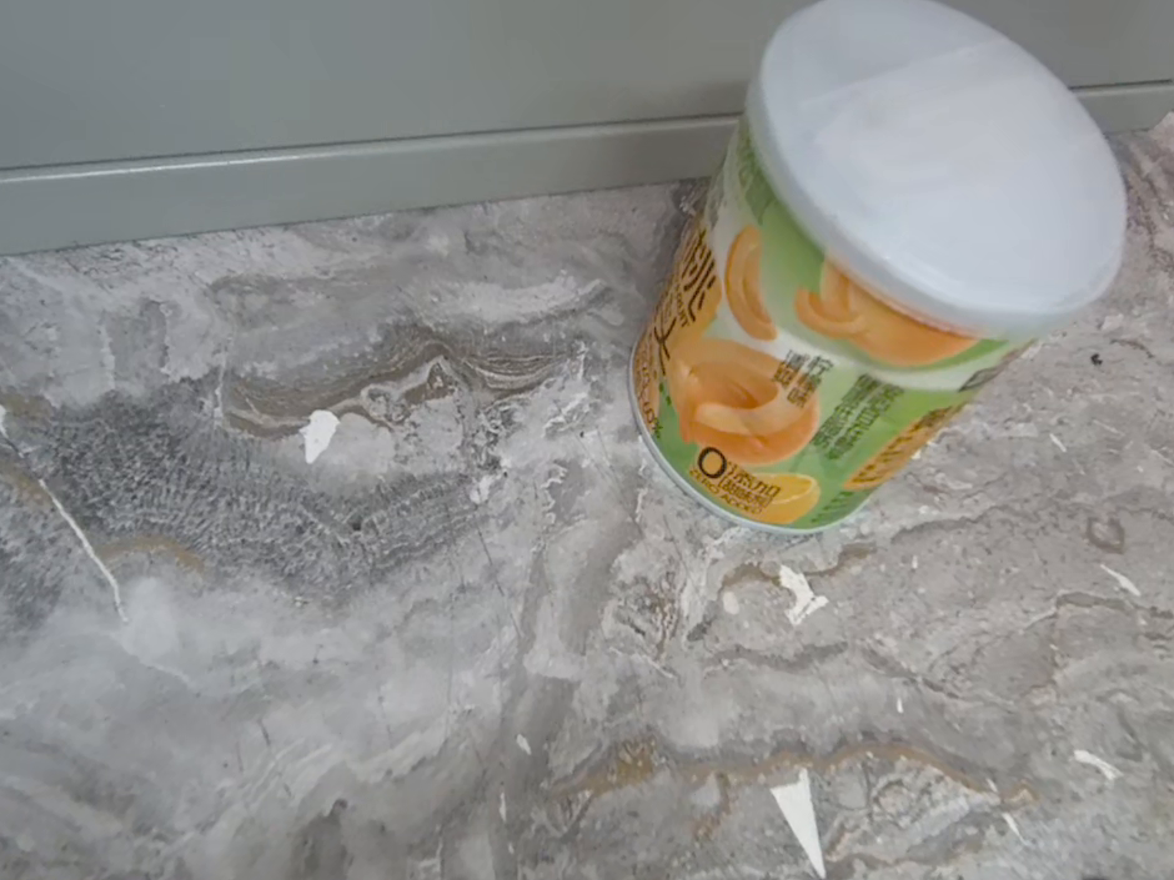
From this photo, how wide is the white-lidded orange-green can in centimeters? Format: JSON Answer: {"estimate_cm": 6.6}
